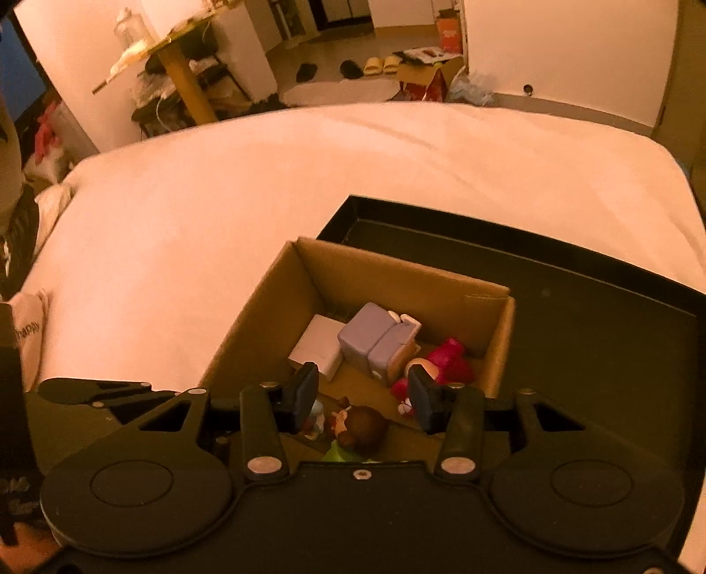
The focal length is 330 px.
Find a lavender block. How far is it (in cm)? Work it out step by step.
Location: (375, 340)
Edges: (345, 324), (377, 341)
Apparent span = sqrt((377 - 345)^2 + (341 - 324)^2) = 36 px
Real span ≈ 2.7 cm
Depth = focal length * real span / apparent span = 330 * 2.7 / 36 = 24.8 cm
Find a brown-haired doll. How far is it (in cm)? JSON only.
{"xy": [362, 431], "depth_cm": 20.4}
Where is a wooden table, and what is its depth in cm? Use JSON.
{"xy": [177, 66], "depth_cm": 76.8}
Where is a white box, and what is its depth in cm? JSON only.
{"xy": [318, 349], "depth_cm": 25.8}
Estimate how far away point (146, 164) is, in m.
0.643
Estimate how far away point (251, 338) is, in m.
0.220
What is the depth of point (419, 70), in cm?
118.7
